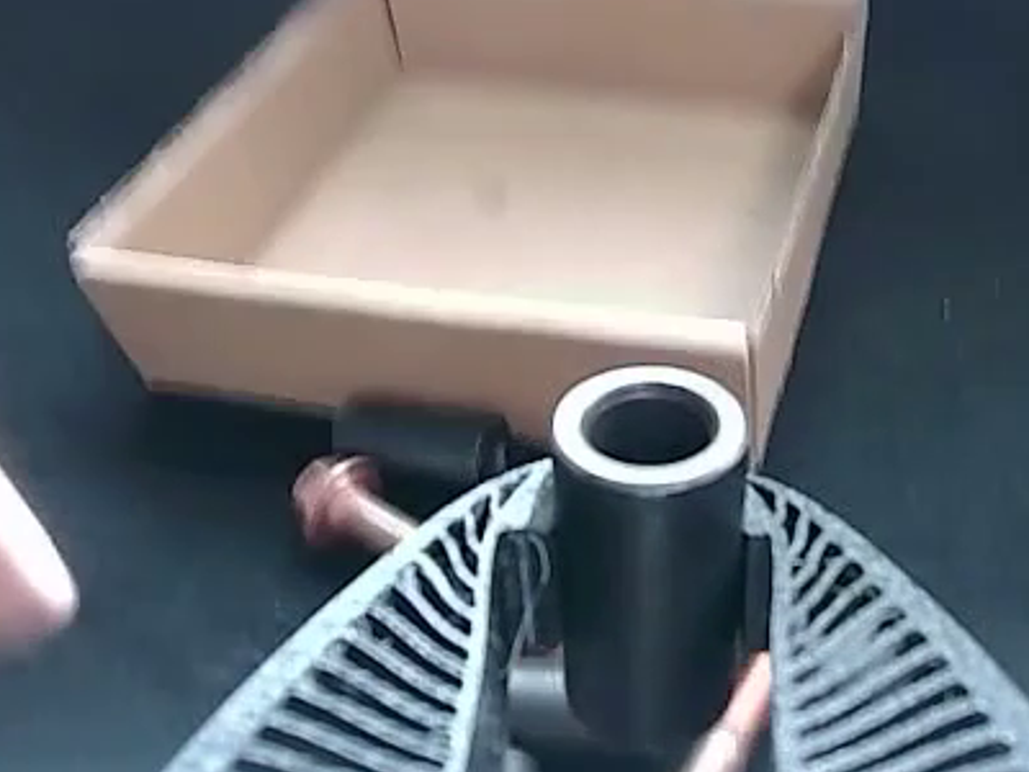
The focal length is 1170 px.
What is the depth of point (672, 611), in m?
0.115
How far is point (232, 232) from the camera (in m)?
0.311
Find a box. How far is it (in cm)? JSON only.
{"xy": [508, 171], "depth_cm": 35.5}
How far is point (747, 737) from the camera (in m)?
0.213
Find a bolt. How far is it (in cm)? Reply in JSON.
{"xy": [335, 492], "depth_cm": 25.2}
